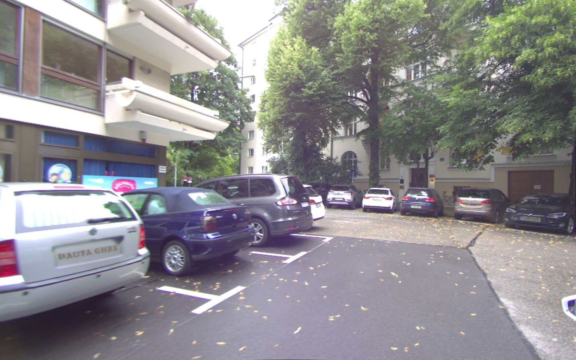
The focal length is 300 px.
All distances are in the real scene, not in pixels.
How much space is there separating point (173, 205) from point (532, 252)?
778cm

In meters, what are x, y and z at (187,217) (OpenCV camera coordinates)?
(-1.69, 0.56, 4.83)

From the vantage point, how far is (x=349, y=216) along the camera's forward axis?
43.2ft

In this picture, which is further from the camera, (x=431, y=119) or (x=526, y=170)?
(x=526, y=170)

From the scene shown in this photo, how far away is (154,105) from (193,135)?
2581 millimetres

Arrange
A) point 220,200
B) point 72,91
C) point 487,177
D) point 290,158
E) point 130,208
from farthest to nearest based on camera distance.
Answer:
point 290,158 → point 487,177 → point 72,91 → point 220,200 → point 130,208

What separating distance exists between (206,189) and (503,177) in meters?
22.3

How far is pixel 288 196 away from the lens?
23.2 feet

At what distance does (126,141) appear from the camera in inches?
425

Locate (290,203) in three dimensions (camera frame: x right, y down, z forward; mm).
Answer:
(-1, 498, 7155)

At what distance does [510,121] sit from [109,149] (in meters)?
13.6

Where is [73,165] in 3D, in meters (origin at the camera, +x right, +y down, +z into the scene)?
(-6.27, -0.48, 8.57)

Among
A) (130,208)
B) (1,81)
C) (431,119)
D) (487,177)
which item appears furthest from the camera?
(487,177)

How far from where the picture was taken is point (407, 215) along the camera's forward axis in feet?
47.0

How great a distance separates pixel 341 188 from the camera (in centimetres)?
1873

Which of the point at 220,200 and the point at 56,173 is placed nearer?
the point at 220,200

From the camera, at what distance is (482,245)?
718 centimetres

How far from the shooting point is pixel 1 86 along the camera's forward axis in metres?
6.93

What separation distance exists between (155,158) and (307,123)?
44.9 feet

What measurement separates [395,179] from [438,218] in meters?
14.7

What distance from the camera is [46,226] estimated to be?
3.32 meters

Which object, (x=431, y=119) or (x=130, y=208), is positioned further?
(x=431, y=119)

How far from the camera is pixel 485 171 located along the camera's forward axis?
21653mm
